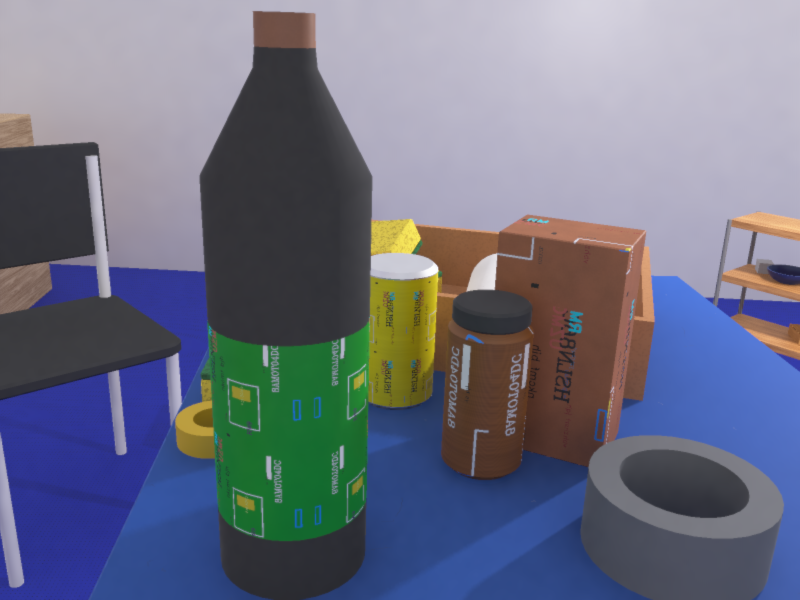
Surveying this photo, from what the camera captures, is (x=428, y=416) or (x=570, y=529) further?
(x=428, y=416)

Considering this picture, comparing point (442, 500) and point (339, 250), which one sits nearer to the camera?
point (339, 250)

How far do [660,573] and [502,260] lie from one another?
9.16 inches

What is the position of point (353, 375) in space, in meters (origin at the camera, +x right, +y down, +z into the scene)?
(-0.025, 0.040, 0.408)

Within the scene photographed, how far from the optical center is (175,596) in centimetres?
43.3

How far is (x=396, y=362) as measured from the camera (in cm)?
63.4

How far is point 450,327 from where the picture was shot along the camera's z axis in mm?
537

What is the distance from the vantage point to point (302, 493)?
0.41 meters

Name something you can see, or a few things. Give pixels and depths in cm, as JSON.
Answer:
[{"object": "can", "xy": [402, 330], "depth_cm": 62.5}, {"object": "bottle", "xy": [288, 323], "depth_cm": 37.7}]

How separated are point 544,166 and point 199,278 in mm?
1671

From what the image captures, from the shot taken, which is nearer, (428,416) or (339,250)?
(339,250)

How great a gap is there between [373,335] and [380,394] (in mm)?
52

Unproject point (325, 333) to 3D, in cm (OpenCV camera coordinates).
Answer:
(-3.7, 1.7, 38.6)

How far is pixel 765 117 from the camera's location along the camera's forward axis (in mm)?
3294

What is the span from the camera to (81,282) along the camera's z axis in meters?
3.50

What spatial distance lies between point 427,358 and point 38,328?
1402 millimetres

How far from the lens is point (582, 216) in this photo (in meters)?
3.49

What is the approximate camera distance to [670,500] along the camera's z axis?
52.1cm
